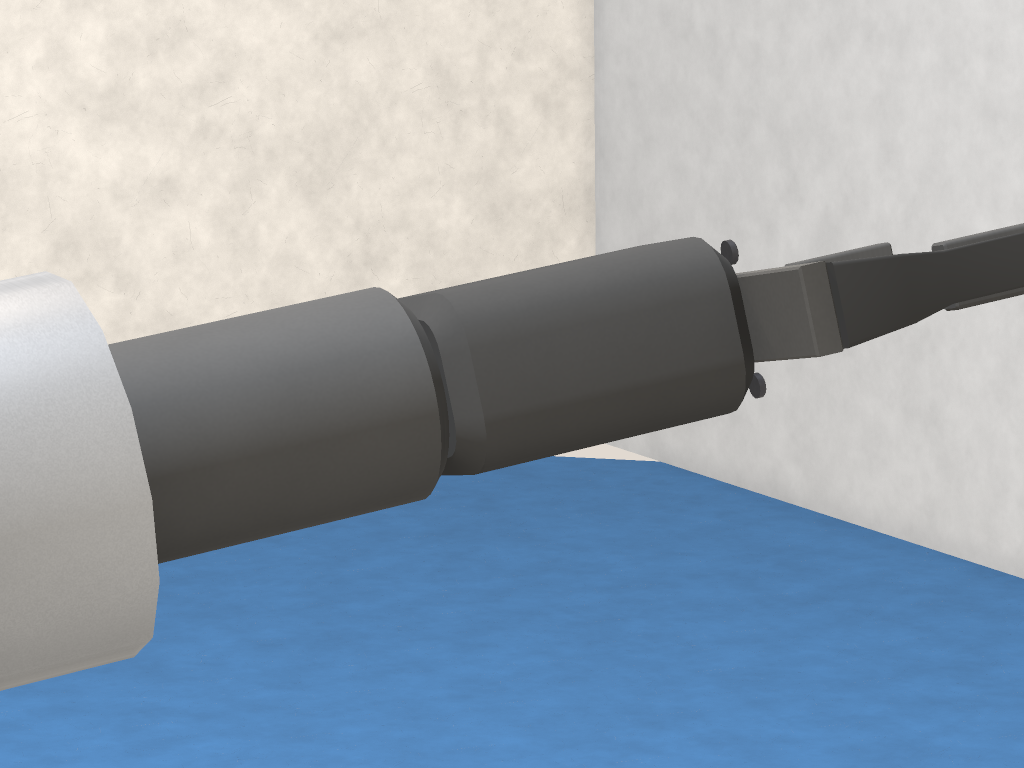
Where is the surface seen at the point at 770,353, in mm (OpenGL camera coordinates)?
(50, 6, -675)

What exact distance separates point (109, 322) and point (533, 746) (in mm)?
1331

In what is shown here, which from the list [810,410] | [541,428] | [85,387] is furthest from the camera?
[810,410]

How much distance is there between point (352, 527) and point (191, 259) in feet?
1.50

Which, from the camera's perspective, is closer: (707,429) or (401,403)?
(401,403)

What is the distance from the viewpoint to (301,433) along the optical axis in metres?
0.65

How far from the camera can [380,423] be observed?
65.1cm

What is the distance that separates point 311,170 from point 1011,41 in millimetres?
1099

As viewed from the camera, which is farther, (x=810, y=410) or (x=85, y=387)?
(x=810, y=410)

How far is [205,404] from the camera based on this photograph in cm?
63.9

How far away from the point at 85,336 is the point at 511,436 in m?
0.09

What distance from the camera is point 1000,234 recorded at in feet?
2.25

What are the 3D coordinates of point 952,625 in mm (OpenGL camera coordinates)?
(522, -286, -4166)

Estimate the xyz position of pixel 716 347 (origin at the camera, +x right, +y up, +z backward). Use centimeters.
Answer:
(3.9, 0.7, -67.4)

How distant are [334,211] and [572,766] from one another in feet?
4.95

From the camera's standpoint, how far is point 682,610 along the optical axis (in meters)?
4.25

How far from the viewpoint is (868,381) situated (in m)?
4.63

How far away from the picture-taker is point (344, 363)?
2.134 ft

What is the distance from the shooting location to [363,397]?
2.132ft

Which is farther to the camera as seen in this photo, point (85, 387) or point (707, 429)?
point (707, 429)

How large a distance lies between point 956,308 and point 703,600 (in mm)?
3628

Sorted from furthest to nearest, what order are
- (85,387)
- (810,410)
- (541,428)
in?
(810,410) > (541,428) > (85,387)

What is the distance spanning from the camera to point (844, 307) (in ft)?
2.16
